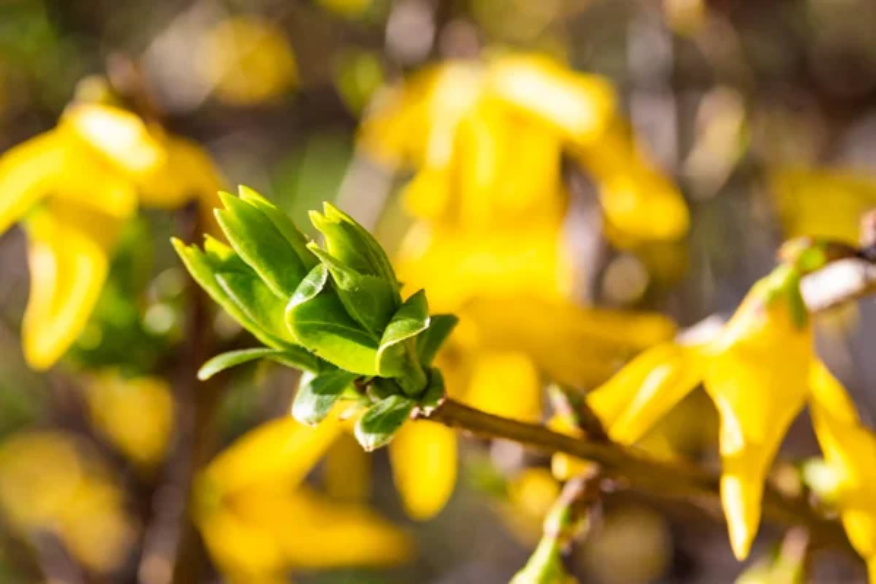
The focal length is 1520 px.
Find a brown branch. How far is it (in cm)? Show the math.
Position in the image: (641, 469)
Endpoints: (437, 408), (843, 533)
Size in pixels = sqrt((843 - 437)**2 + (533 - 408)**2) = 425 px
True size ~ 3.6 cm
Distance = focal length * true size / size in pixels = 1520 * 3.6 / 425 = 12.9 cm
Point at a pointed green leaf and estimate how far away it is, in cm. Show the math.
Position in the image: (215, 289)
Endpoints: (178, 240), (278, 346)
Size in pixels = sqrt((278 - 178)**2 + (346 - 240)**2) = 146 px
True size ~ 1.1 cm
Distance = focal length * true size / size in pixels = 1520 * 1.1 / 146 = 11.5 cm
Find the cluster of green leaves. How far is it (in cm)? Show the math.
Position in the image: (323, 313)
Endpoints: (218, 219), (434, 406)
Size in pixels = sqrt((434 - 218)**2 + (406 - 219)**2) = 286 px
True size ~ 2.1 cm
Distance = focal length * true size / size in pixels = 1520 * 2.1 / 286 = 11.2 cm
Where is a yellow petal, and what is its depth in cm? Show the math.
Position in the image: (754, 402)
Endpoints: (736, 554), (759, 288)
Size in pixels = sqrt((759 - 736)**2 + (554 - 288)**2) = 267 px
True size ~ 2.4 cm
Distance = focal length * true size / size in pixels = 1520 * 2.4 / 267 = 13.7 cm
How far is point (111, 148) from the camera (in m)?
0.164
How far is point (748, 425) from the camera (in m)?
0.131
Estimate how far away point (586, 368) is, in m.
0.173
